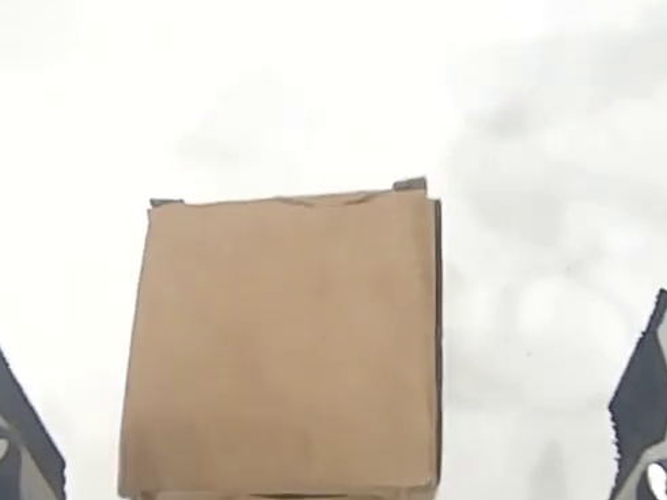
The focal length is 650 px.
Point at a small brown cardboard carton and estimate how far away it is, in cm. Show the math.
Pixel: (284, 383)
Edge pixels: (128, 364), (440, 364)
Size in the image = 440 - 128 = 312 px
True size ≈ 7.2 cm
Distance = focal length * true size / size in the image = 650 * 7.2 / 312 = 15.0 cm
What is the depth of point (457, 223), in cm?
26.8
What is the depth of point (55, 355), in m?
0.244
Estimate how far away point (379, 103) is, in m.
0.303
